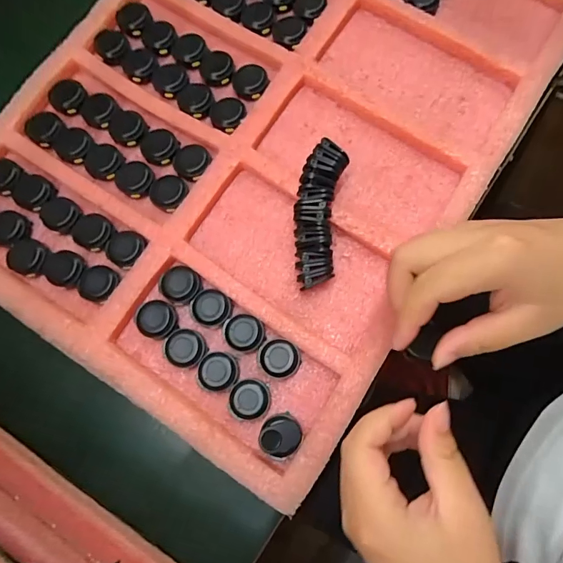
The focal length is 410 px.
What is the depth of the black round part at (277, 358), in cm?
30.4
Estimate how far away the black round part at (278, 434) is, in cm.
28.8
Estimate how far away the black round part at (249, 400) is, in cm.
29.9
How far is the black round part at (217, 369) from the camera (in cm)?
30.3
